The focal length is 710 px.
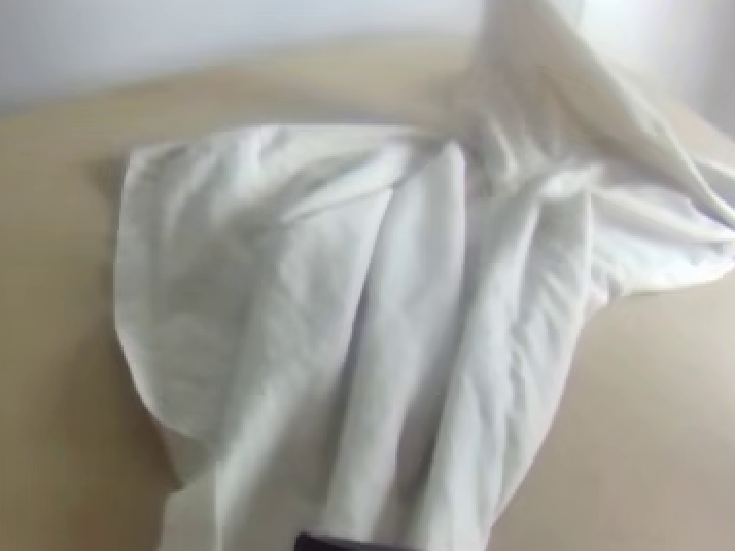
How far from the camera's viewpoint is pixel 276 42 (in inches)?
29.89

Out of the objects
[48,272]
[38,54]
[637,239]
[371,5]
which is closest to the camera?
[48,272]

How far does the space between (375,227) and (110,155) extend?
19.6cm

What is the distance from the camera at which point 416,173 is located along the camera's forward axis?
0.47 metres

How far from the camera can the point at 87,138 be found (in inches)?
18.77

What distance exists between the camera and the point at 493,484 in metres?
0.30

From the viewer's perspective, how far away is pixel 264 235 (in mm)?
395

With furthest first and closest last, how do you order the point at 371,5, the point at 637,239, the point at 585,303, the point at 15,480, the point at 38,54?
the point at 371,5
the point at 38,54
the point at 637,239
the point at 585,303
the point at 15,480

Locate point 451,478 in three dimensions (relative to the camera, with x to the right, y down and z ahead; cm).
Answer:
(3.8, 7.9, 28.4)

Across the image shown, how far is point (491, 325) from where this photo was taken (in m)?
0.36

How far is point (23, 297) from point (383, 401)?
0.645 ft

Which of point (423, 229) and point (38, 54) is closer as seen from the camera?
point (423, 229)

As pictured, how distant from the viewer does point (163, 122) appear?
1.681 feet

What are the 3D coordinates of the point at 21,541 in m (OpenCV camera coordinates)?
(-0.132, 0.106, 0.241)

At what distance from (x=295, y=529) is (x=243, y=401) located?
0.06 m

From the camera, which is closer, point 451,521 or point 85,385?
point 451,521

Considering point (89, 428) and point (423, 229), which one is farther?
point (423, 229)

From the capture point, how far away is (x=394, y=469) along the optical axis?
11.40 inches

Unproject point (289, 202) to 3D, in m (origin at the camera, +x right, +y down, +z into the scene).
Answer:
(-0.046, -0.044, 0.431)

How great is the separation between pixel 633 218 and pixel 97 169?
38.9 cm

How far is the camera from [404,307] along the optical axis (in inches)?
14.00

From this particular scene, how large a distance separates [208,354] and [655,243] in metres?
0.35

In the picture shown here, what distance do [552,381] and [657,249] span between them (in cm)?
20.1
